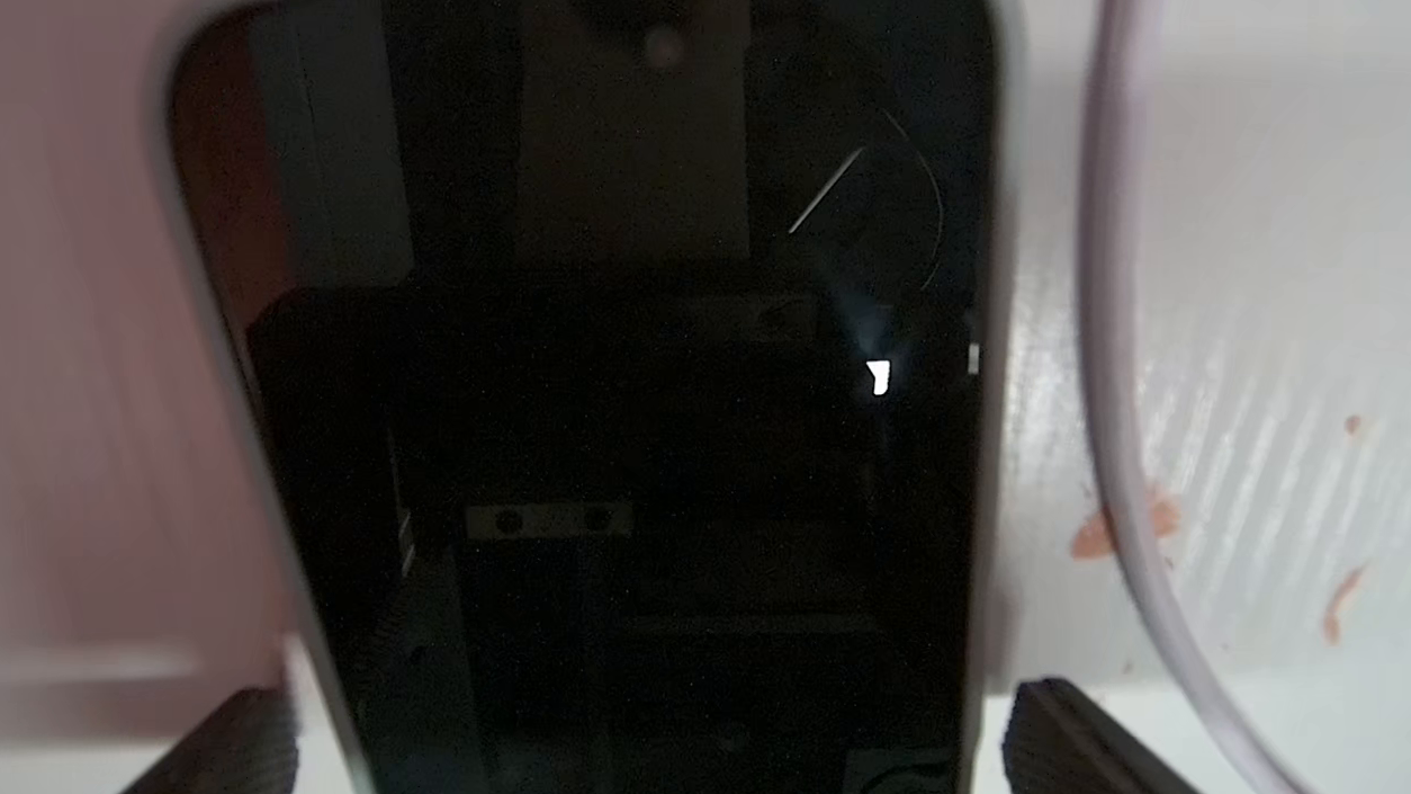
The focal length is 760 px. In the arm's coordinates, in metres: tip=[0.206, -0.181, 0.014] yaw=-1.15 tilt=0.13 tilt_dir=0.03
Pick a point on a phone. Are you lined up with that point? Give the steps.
Phone: pixel (648, 677)
Spot straight below the gripper: (653, 717)
Gap right in the picture ≈ -0.001 m
Gap up in the picture ≈ 0.010 m
Picture right, in the arm's axes = (cos(yaw), sin(yaw)) = (cos(-1.15), sin(-1.15)) = (0.408, -0.913)
Picture up, in the arm's axes = (-sin(yaw), cos(yaw)) = (0.913, 0.408)
Move = gap right · picture right + gap up · picture up = -0.001 · (0.408, -0.913) + 0.010 · (0.913, 0.408) = (0.009, 0.005) m
Goal = tip + move = (0.206, -0.181) + (0.009, 0.005) = (0.215, -0.176) m
Distance to move = √(0.009² + 0.005²) = 0.010 m
Lined up (within 0.02 m)? 0.010 < 0.02, so yes
